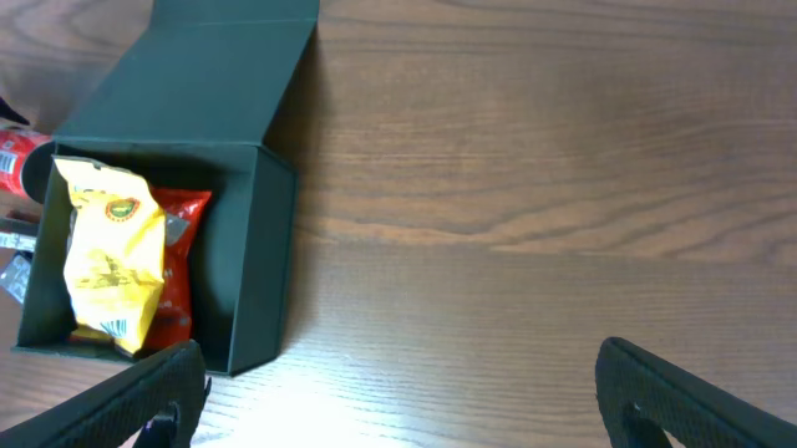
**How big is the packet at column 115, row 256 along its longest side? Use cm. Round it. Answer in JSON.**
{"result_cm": 15}

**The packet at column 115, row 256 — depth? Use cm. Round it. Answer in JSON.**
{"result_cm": 34}

